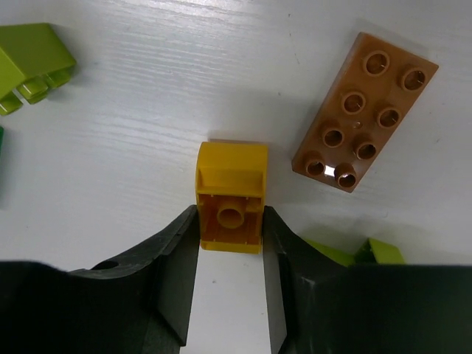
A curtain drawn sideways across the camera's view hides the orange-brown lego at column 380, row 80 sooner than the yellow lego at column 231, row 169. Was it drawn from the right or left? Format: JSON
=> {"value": "right"}
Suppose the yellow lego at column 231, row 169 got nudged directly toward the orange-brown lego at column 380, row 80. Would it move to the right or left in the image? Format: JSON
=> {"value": "right"}
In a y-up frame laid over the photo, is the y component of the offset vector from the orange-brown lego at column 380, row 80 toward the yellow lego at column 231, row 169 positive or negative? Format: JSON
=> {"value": "negative"}
